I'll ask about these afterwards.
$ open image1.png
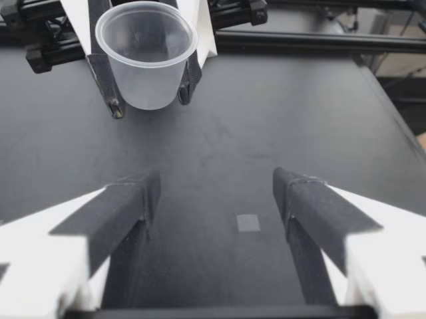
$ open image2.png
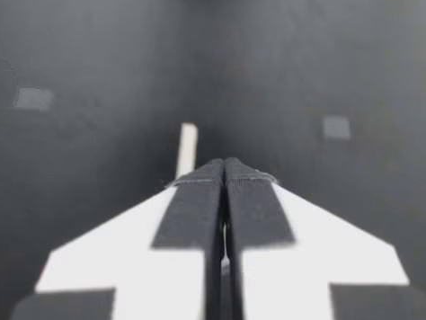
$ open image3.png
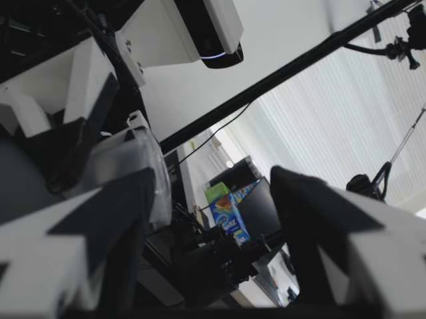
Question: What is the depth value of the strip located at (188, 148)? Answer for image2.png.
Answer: 15.2in

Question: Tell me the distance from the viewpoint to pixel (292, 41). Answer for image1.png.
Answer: 23.6in

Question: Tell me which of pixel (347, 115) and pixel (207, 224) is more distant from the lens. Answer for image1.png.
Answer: pixel (347, 115)

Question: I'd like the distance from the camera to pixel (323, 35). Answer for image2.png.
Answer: 18.1in

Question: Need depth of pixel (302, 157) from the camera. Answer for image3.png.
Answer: 82.0in

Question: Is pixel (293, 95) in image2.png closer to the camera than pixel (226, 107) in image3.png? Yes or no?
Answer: yes

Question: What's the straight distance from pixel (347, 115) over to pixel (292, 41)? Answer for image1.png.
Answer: 6.4in

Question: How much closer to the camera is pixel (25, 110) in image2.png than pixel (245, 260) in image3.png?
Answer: 12.0in

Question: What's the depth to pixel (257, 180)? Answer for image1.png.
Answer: 15.9in

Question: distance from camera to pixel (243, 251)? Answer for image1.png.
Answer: 13.5in

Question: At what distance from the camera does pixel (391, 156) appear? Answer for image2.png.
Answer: 15.6in

